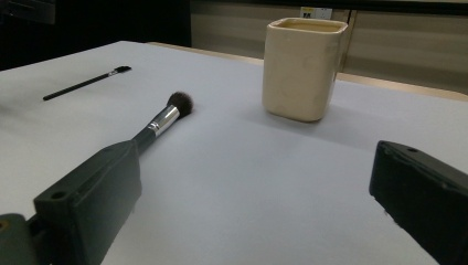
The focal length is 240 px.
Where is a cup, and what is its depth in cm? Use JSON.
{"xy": [301, 62], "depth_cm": 26.1}
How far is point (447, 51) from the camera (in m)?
1.17
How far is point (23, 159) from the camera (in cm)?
24.9
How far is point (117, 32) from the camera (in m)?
1.23
